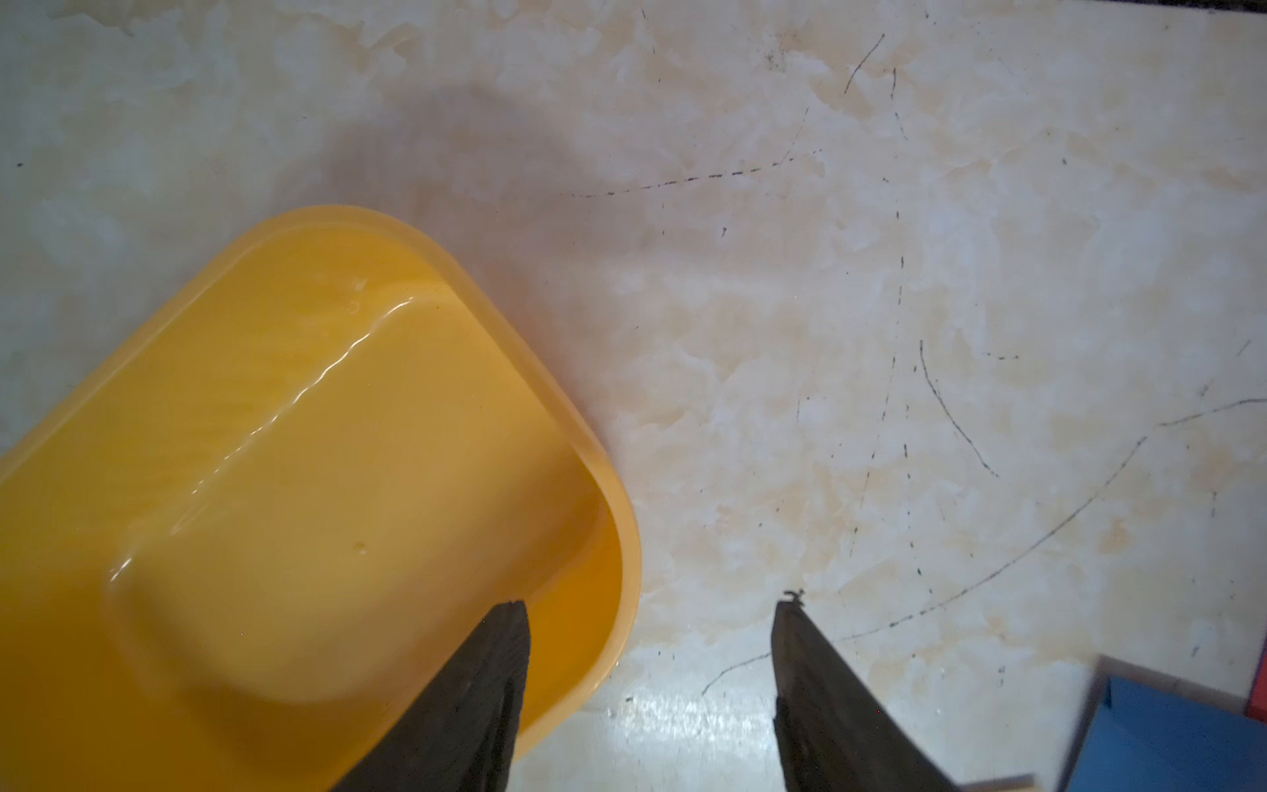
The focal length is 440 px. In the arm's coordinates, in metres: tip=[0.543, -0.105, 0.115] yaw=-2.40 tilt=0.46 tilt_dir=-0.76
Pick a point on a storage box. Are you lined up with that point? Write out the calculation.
Storage box: pixel (628, 523)
Going straight down, the gripper lands at: (642, 566)
Offset right in the image ≈ -0.004 m
Offset up in the image ≈ 0.012 m
Image right, in the arm's axes = (cos(yaw), sin(yaw)) = (cos(-2.40), sin(-2.40)) = (-0.737, -0.675)
Image up, in the arm's axes = (-sin(yaw), cos(yaw)) = (0.675, -0.737)
Move = offset right · image right + offset up · image up = -0.004 · (-0.737, -0.675) + 0.012 · (0.675, -0.737) = (0.011, -0.006) m
New position = tip + move = (0.543, -0.105) + (0.011, -0.006) = (0.554, -0.111) m
Distance to move = √(0.011² + (-0.006)²) = 0.013 m
Lined up (within 0.02 m)? 0.013 < 0.02, so yes
